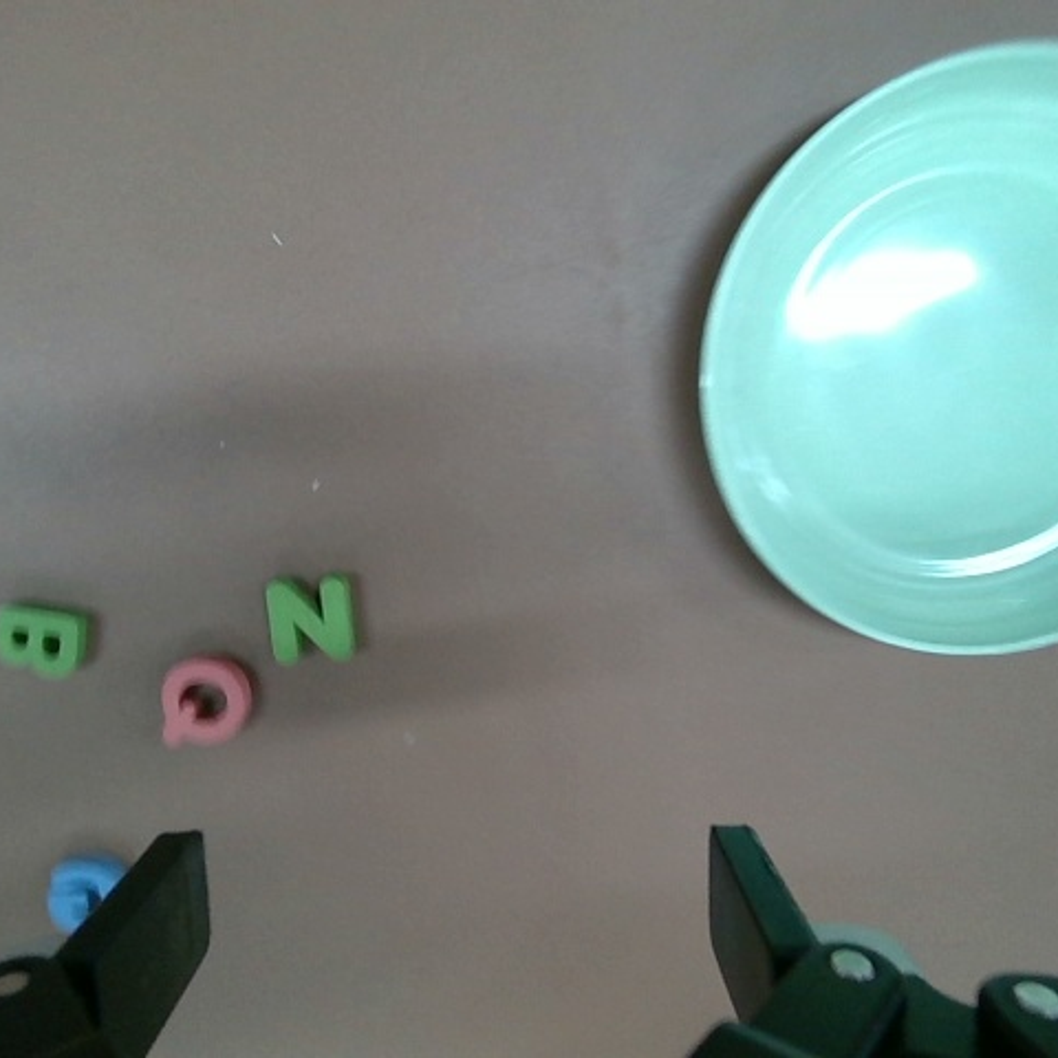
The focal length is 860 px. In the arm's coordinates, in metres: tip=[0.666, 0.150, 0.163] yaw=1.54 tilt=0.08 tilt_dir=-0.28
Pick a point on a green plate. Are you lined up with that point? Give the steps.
Green plate: pixel (957, 364)
Going straight down, the gripper lands at: (489, 609)
Offset right in the picture: about 0.166 m
Offset up in the picture: about 0.089 m
Picture right, in the arm's axes = (cos(yaw), sin(yaw)) = (cos(1.54), sin(1.54)) = (0.031, 1.000)
Picture up, in the arm's axes = (-sin(yaw), cos(yaw)) = (-1.000, 0.031)
Move = offset right * picture right + offset up * picture up = 0.166 * (0.031, 1.000) + 0.089 * (-1.000, 0.031) = (-0.084, 0.169) m
New position = tip + move = (0.666, 0.150) + (-0.084, 0.169) = (0.582, 0.319) m
Length of the move = sqrt((-0.084)^2 + 0.169^2) = 0.189 m
Lined up (within 0.02 m)? 0.189 >= 0.02, so no
